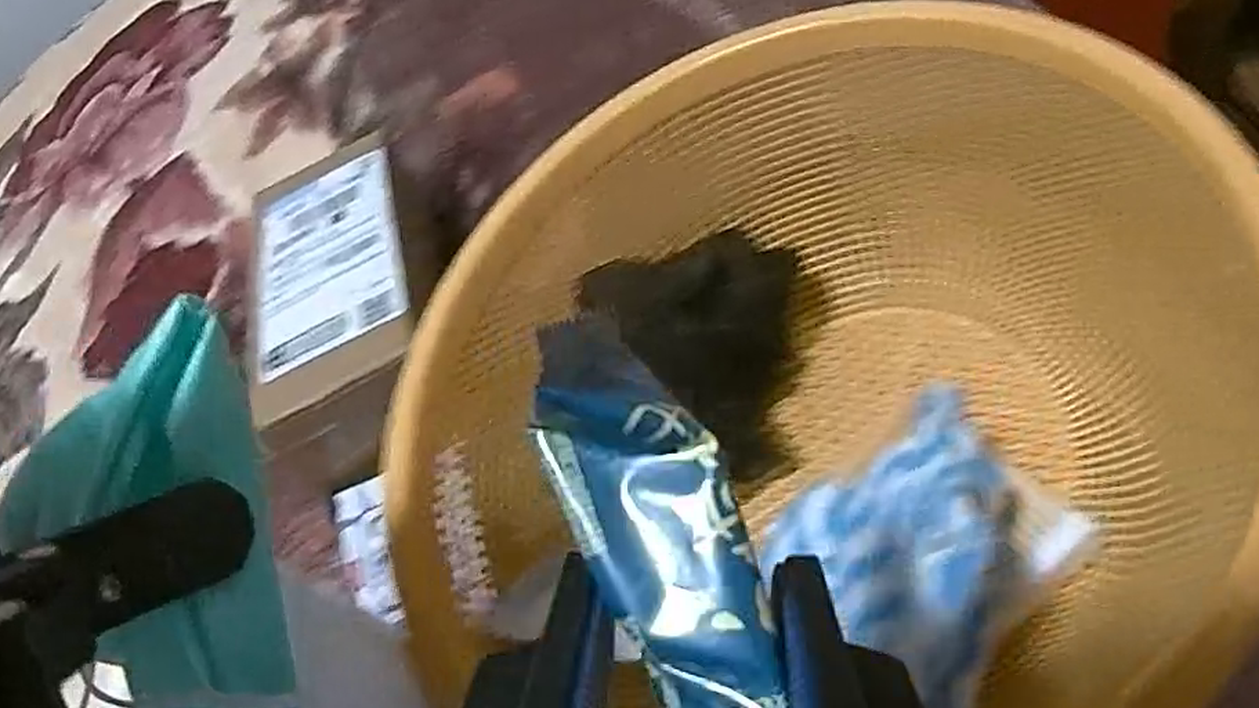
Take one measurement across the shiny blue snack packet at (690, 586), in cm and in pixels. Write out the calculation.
Real size ≈ 1.9 cm
Opposite edges: (617, 618), (755, 558)
Size in the image = √((755 − 617)² + (618 − 558)²) = 150 px
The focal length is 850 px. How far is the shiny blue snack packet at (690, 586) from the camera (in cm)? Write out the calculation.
Distance = focal length × real size / size in the image = 850 × 1.9 / 150 = 10.8 cm
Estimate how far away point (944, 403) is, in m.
0.229
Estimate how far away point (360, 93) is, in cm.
54.8
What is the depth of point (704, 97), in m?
0.308
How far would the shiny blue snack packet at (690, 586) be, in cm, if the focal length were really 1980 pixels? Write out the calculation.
Distance = focal length × real size / size in the image = 1980 × 1.9 / 150 = 25.1 cm
